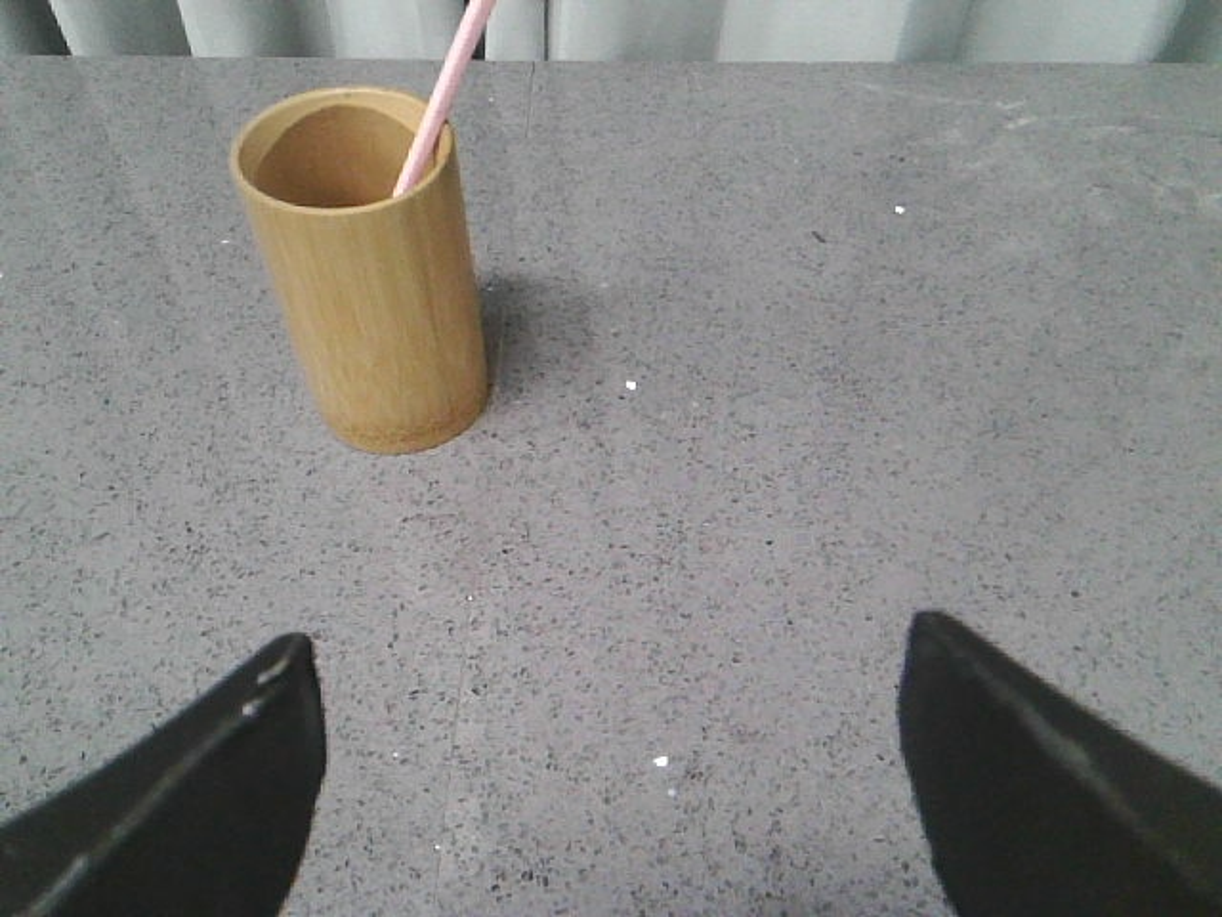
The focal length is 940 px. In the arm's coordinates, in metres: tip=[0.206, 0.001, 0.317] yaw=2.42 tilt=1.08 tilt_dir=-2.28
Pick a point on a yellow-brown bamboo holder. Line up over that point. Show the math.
Yellow-brown bamboo holder: pixel (367, 268)
Going straight down, the gripper lands: below the image
Gap right in the image ≈ -0.090 m
Gap up in the image ≈ 0.206 m
Image right, in the arm's axes = (cos(yaw), sin(yaw)) = (cos(2.42), sin(2.42)) = (-0.751, 0.661)
Image up, in the arm's axes = (-sin(yaw), cos(yaw)) = (-0.661, -0.751)
Move = gap right × image right + gap up × image up = -0.090 × (-0.751, 0.661) + 0.206 × (-0.661, -0.751) = (-0.069, -0.214) m
Target = tip + move = (0.206, 0.001) + (-0.069, -0.214) = (0.137, -0.213) m
Length of the move = √((-0.069)² + (-0.214)²) = 0.225 m
Already lined up (within 0.02 m)? 0.225 ≥ 0.02, so no
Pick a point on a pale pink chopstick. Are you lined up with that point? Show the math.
Pale pink chopstick: pixel (442, 98)
Going straight down, the gripper lands: below the image
Gap right in the image ≈ -0.063 m
Gap up in the image ≈ 0.259 m
Image right, in the arm's axes = (cos(yaw), sin(yaw)) = (cos(2.42), sin(2.42)) = (-0.751, 0.661)
Image up, in the arm's axes = (-sin(yaw), cos(yaw)) = (-0.661, -0.751)
Move = gap right × image right + gap up × image up = -0.063 × (-0.751, 0.661) + 0.259 × (-0.661, -0.751) = (-0.124, -0.236) m
Target = tip + move = (0.206, 0.001) + (-0.124, -0.236) = (0.082, -0.235) m
Length of the move = √((-0.124)² + (-0.236)²) = 0.267 m
Lined up (within 0.02 m)? 0.267 ≥ 0.02, so no
